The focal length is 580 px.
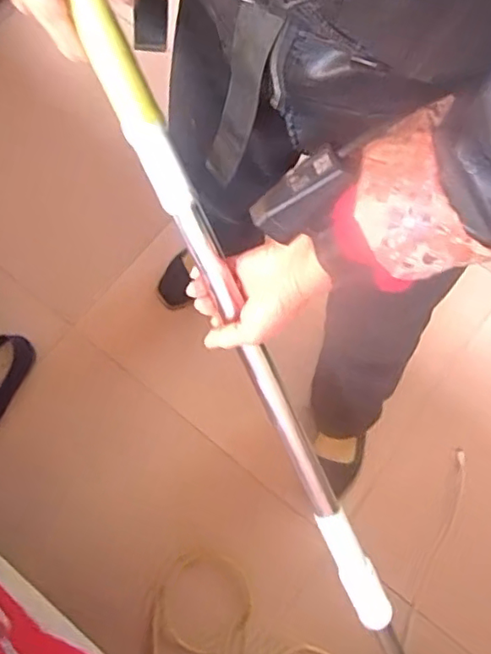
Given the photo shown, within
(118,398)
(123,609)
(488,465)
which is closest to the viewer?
(123,609)

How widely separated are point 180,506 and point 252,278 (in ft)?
2.069

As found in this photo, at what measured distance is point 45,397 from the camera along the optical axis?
3.227ft

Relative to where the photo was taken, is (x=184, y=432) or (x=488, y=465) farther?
(x=488, y=465)

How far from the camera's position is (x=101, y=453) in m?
0.968

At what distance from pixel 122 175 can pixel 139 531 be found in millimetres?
616

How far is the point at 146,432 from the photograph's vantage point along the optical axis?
0.994 meters

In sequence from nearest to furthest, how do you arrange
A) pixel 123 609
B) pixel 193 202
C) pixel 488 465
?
pixel 193 202
pixel 123 609
pixel 488 465

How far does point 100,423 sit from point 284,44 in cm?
77.5

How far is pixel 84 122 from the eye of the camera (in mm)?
1038

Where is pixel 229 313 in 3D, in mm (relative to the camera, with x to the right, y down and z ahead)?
(-14, -12, 491)

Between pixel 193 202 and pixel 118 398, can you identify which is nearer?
pixel 193 202

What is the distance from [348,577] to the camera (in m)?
0.596

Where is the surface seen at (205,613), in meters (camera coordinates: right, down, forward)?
(-0.064, 0.447, 0.924)

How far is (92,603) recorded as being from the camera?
895 millimetres

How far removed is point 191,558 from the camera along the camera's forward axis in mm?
951

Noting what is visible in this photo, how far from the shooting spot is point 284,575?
95.1cm

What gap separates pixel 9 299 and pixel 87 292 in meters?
0.135

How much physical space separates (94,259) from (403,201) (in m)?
0.791

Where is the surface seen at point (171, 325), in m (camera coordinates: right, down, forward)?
(-0.132, -0.003, 1.036)

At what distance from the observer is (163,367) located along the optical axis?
1024 mm

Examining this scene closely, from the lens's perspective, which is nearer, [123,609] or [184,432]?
[123,609]

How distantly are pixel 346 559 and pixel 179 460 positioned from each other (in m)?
0.458
